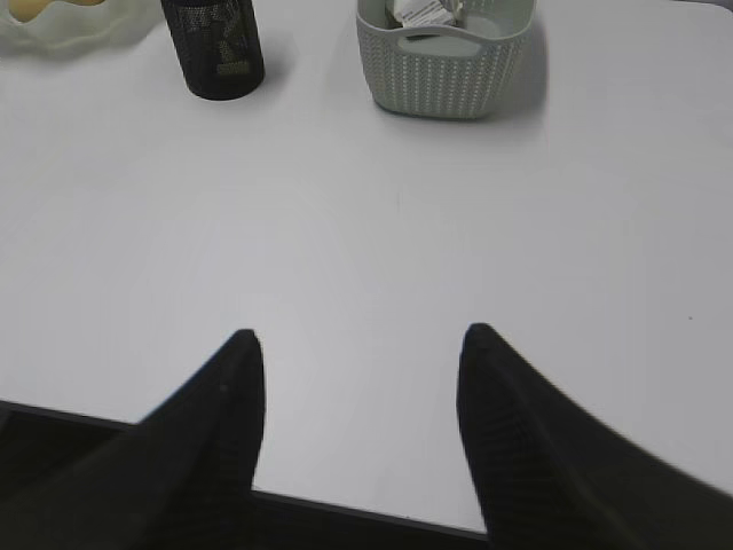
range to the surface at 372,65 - 49 cm
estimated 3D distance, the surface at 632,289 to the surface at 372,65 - 28 cm
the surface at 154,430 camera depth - 8 cm
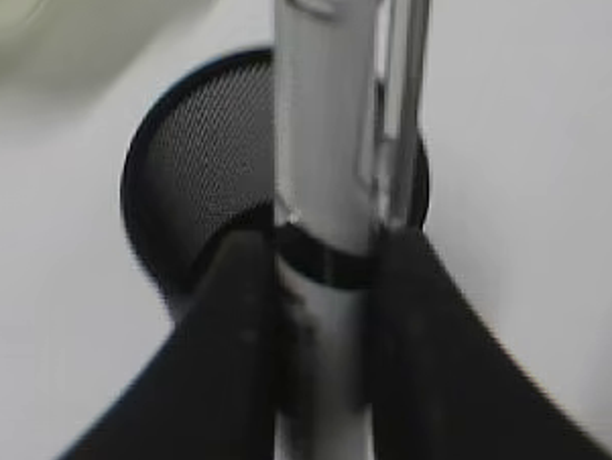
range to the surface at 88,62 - 39 cm
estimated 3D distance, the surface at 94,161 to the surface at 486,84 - 15 cm
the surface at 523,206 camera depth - 36 cm
